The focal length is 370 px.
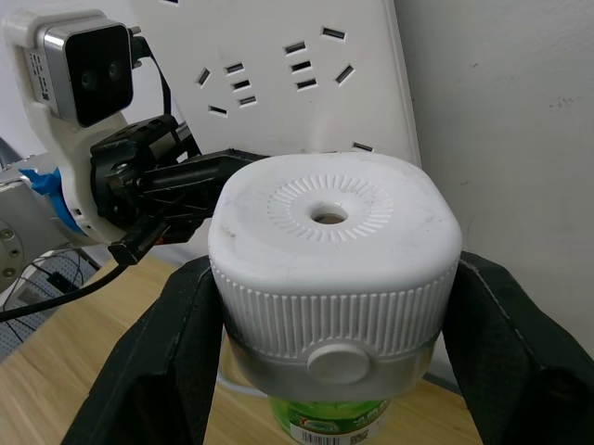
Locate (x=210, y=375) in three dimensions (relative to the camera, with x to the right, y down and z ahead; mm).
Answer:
(-20, 34, 78)

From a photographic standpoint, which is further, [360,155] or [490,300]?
[360,155]

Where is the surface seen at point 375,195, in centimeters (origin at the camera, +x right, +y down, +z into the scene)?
(1.9, -0.6, 9.1)

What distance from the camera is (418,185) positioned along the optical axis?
91 millimetres

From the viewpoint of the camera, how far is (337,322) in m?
0.070

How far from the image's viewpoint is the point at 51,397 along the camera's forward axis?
40.5cm

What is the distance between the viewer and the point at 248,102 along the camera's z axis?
0.136m

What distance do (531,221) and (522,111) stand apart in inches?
2.43

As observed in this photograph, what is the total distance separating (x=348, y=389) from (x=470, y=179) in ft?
0.442

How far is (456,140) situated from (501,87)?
30 millimetres

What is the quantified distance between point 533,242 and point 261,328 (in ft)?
0.567

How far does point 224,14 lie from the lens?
0.117 metres

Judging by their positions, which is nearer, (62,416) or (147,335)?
(147,335)

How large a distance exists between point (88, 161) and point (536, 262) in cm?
23.6

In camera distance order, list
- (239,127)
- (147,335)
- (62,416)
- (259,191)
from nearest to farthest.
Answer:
(147,335)
(259,191)
(239,127)
(62,416)

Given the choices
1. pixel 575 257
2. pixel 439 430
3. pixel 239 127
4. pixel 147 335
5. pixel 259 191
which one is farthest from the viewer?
pixel 439 430

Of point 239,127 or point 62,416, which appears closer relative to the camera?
point 239,127

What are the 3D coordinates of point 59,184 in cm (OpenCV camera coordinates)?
(-11.8, -1.8, 17.4)

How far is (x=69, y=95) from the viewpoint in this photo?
0.443 ft

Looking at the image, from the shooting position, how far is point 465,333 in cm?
8.0

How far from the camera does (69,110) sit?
0.139m

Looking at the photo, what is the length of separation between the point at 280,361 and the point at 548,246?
0.171 metres

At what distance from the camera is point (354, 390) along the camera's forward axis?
0.081m
